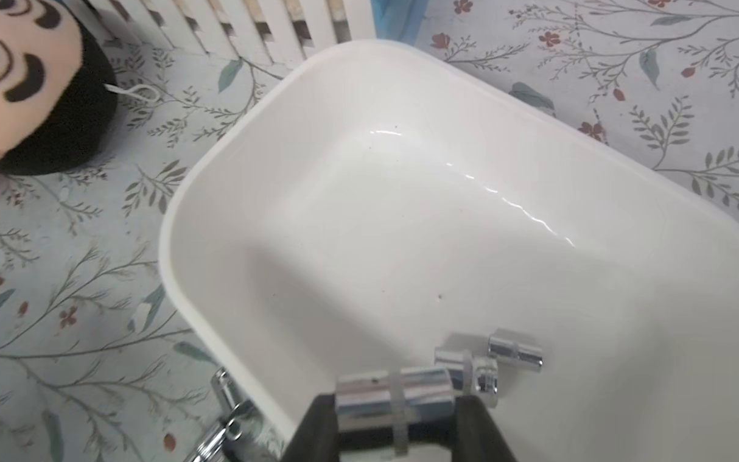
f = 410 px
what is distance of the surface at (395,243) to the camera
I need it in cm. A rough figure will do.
24 cm

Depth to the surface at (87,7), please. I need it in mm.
336 mm

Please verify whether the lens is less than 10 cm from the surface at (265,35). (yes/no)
no

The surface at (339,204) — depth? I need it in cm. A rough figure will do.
26 cm

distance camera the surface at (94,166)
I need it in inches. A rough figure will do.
12 in

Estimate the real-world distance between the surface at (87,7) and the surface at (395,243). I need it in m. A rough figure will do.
0.32 m

